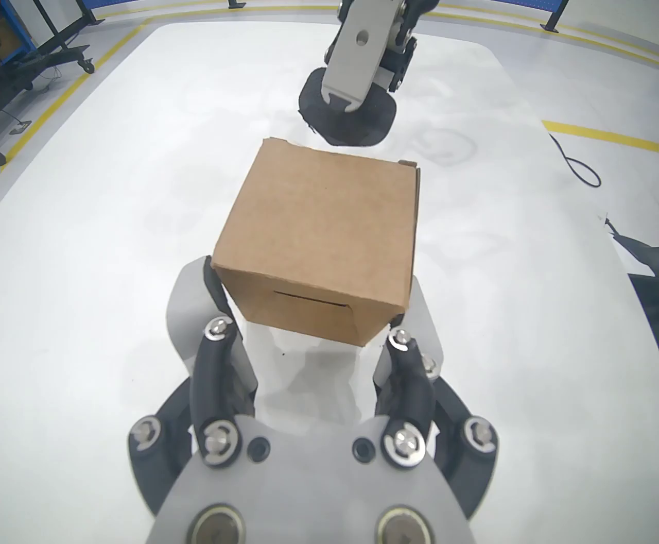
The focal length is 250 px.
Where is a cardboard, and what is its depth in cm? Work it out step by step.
Location: (314, 250)
Edge pixels: (225, 225), (413, 259)
Apparent span = sqrt((413 - 225)^2 + (259 - 225)^2) = 191 px
True span: about 7.6 cm
Distance from the camera = focal length * true span / apparent span = 250 * 7.6 / 191 = 9.9 cm
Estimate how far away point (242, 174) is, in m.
0.23
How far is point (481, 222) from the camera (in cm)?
21.3
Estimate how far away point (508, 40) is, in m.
1.74
